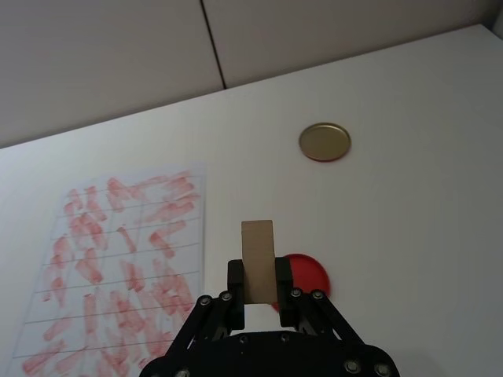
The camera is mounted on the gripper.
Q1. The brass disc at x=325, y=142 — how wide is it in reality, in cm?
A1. Maybe 6.7 cm.

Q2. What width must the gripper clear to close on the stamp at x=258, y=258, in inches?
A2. Just about 0.7 in.

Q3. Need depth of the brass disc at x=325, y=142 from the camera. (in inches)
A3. It's roughly 15.9 in from the lens.

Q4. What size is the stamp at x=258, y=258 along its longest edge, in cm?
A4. 4.4 cm or so.

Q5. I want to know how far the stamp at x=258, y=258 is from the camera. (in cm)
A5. 16.8 cm, roughly.

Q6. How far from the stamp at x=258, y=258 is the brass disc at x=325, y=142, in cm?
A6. It comes to 27.1 cm.

